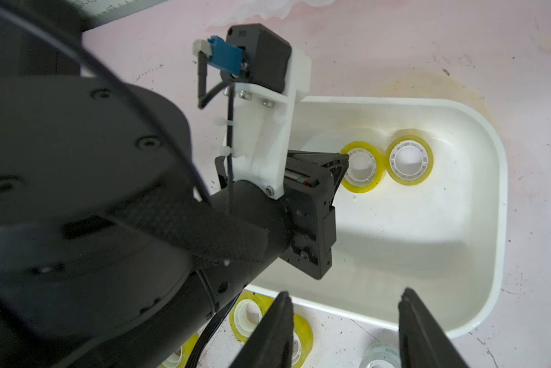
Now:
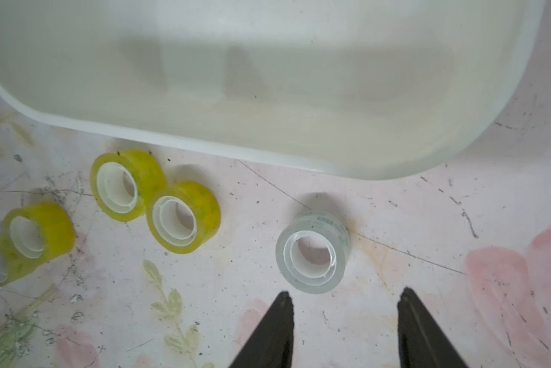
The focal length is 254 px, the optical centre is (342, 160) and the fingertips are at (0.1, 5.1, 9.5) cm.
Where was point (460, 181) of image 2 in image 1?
[483, 327]
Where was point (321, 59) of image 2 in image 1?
[386, 243]
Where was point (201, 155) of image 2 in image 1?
[303, 300]
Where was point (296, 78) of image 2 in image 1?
[371, 252]
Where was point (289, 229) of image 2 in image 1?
[367, 357]
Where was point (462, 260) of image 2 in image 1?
out of view
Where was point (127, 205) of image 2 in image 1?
[251, 331]
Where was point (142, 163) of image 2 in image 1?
[267, 300]
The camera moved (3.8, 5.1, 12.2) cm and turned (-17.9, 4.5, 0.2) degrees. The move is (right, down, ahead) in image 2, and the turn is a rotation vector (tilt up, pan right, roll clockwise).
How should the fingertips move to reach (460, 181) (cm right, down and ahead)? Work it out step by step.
Same point in image 1: (483, 327)
Lens distortion: small, but non-square pixels can throw off triangulation
Depth ≈ 15.4 cm
Right of the camera = (x - centre x) · depth / focal length = (460 - 342) · 15.4 / 254 = 7.2 cm
Down from the camera = (y - centre y) · depth / focal length = (181 - 160) · 15.4 / 254 = 1.3 cm
From the fingertips = (right, down, depth) - fingertips = (7.2, 1.3, 15.4) - (0.1, 5.1, 9.5) = (7.1, -3.8, 5.9) cm
Is that point where the fingertips would close? no
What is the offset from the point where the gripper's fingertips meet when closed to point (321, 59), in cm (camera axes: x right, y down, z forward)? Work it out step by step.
Same point in image 1: (386, 243)
Lens distortion: small, but non-square pixels can throw off triangulation
Depth ≈ 15.5 cm
Right of the camera ≈ -1.3 cm
Down from the camera ≈ -5.7 cm
From the fingertips = (right, down, depth) - fingertips = (-1.3, -5.7, 15.5) - (0.1, 5.1, 9.5) = (-1.4, -10.8, 6.0) cm
Is that point where the fingertips would close? no
